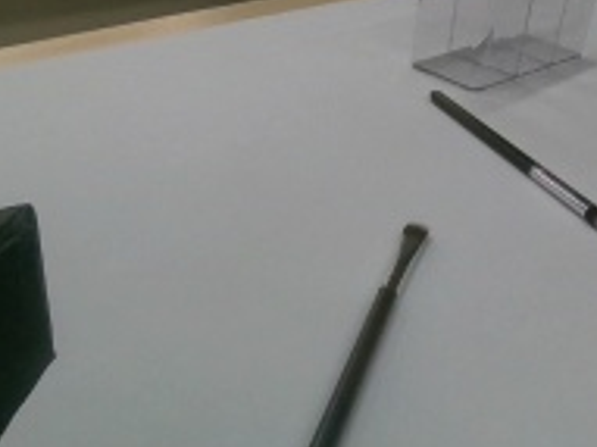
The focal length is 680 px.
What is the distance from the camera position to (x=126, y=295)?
253mm

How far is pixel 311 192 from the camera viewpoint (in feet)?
1.05

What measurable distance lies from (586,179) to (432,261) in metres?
0.11

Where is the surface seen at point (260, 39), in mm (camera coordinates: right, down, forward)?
(-28, -136, 493)

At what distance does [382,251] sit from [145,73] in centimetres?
22.7

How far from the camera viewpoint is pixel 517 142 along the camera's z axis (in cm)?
37.1

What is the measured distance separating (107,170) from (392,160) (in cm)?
14.2

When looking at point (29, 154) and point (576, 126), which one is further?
point (576, 126)

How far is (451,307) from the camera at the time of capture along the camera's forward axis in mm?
254

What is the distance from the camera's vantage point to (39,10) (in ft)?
4.91

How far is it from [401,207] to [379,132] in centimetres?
7.7

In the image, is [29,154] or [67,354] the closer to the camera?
[67,354]

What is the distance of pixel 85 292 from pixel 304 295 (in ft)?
0.27

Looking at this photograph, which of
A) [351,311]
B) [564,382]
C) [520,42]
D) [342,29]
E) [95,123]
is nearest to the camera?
[564,382]

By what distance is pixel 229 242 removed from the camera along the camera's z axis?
284 mm

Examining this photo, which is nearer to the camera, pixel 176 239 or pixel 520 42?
pixel 176 239

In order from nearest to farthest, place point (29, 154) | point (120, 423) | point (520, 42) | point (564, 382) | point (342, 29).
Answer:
point (120, 423) < point (564, 382) < point (29, 154) < point (520, 42) < point (342, 29)

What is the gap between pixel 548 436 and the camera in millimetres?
208

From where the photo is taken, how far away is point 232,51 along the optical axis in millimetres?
470

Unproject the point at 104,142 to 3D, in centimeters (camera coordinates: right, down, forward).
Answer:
(-10.1, -4.3, 35.2)

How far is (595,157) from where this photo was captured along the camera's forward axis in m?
0.36

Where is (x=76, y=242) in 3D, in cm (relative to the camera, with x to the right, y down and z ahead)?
(-9.1, 0.7, 27.9)

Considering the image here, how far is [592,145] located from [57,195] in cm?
28.0
